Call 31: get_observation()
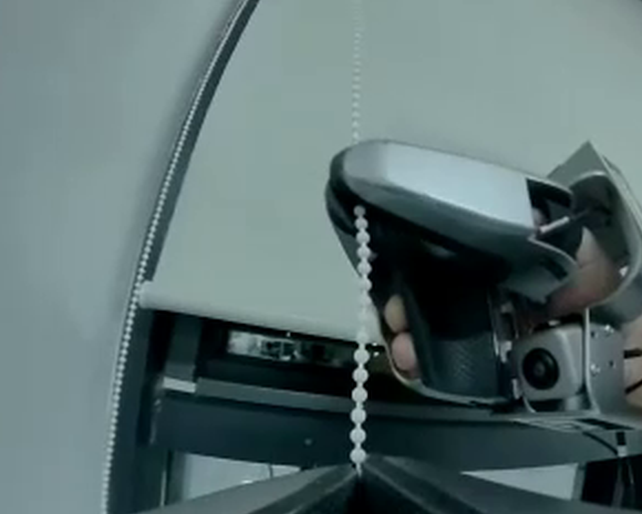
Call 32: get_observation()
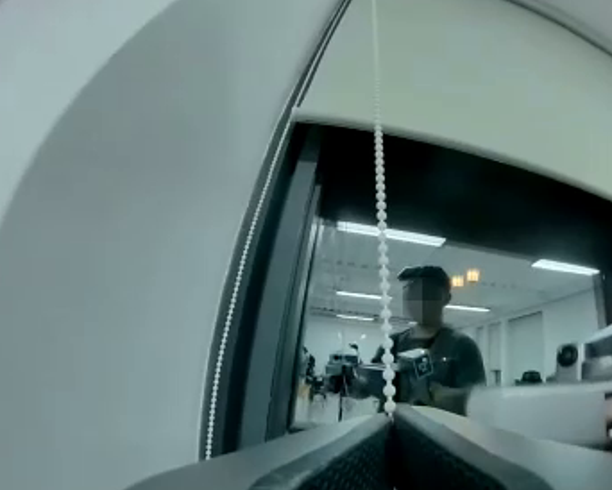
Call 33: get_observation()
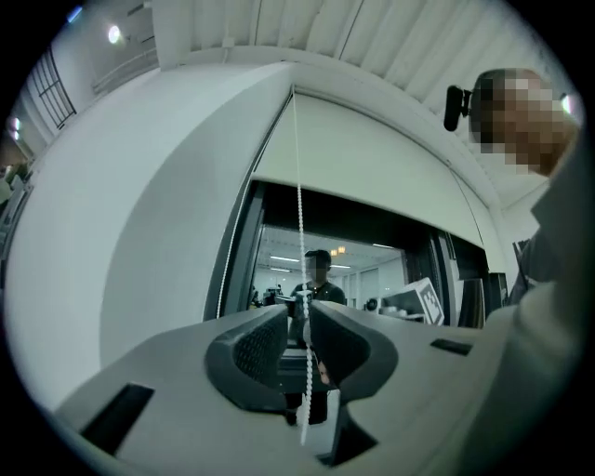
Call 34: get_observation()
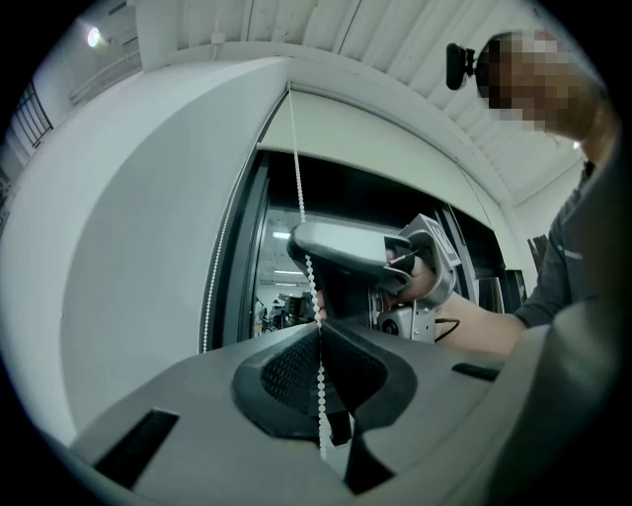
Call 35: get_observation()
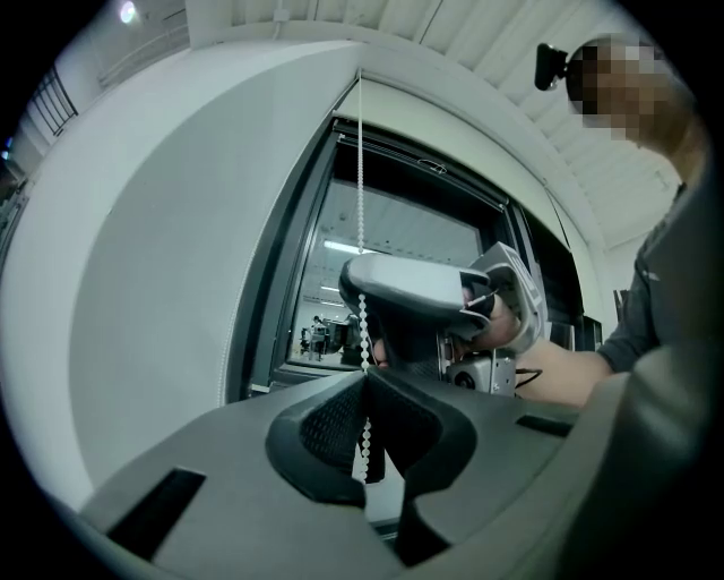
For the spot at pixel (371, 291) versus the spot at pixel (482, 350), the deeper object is the spot at pixel (482, 350).
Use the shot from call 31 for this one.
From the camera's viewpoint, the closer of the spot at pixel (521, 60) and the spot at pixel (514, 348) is the spot at pixel (514, 348).
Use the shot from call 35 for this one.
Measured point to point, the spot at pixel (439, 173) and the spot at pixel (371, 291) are 0.675 metres apart.
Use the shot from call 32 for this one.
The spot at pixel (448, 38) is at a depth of 0.458 metres.
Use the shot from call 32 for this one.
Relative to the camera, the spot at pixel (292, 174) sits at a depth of 0.406 metres.
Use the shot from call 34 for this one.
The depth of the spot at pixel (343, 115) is 0.603 metres.
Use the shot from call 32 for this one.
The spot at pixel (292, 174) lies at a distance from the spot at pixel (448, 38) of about 0.458 metres.
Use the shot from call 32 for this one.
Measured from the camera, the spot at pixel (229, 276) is 0.315 metres away.
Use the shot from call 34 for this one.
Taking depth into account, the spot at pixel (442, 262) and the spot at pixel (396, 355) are 0.120 metres apart.
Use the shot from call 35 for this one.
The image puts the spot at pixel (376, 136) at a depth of 0.471 metres.
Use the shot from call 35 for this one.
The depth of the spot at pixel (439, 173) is 0.536 metres.
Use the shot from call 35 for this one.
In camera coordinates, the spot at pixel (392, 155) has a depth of 0.492 metres.
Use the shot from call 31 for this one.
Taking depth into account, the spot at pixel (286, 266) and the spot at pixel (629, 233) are 0.228 metres apart.
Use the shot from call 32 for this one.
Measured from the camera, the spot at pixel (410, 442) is 0.073 metres away.
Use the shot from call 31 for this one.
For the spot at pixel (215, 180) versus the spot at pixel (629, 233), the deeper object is the spot at pixel (215, 180).
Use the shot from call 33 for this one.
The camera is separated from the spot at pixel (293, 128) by 0.484 metres.
